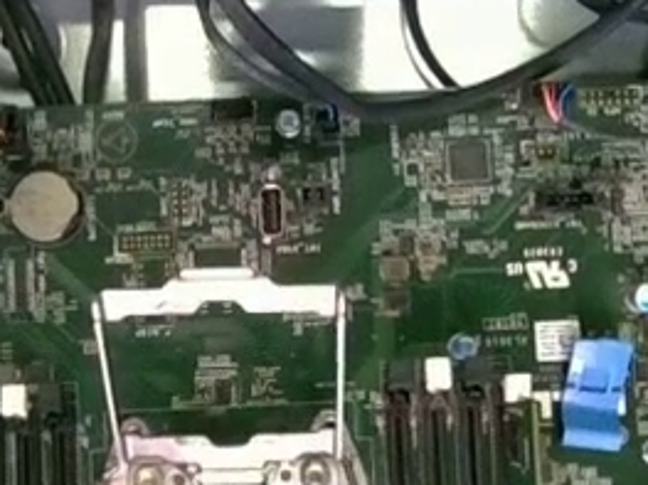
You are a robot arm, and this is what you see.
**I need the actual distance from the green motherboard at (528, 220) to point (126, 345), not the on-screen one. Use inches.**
4.8

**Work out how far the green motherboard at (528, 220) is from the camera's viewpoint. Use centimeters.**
28.5

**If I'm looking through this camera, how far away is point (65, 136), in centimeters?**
28.2

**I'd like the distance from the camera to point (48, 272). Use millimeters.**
278

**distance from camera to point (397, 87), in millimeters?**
302

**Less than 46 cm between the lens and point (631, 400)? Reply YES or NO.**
YES.

